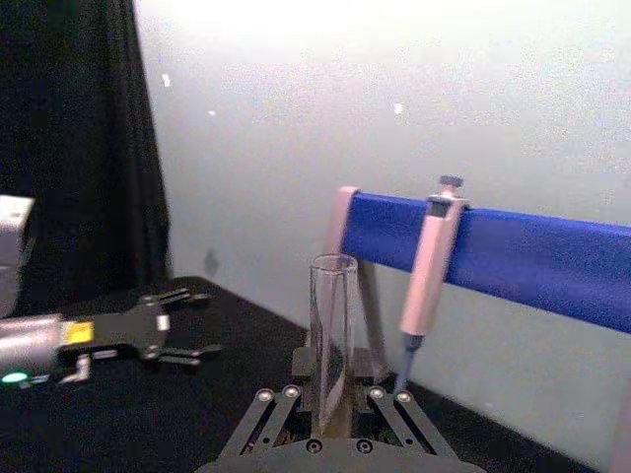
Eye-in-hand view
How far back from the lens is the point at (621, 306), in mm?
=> That's 250 millimetres.
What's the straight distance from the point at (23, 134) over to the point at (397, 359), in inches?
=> ~34.2 inches
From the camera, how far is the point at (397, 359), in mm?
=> 545 millimetres, roughly.
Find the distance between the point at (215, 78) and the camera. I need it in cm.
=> It's roughly 74.0 centimetres from the lens.
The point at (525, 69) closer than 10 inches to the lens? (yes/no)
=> No.
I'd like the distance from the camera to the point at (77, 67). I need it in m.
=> It's about 0.863 metres away.
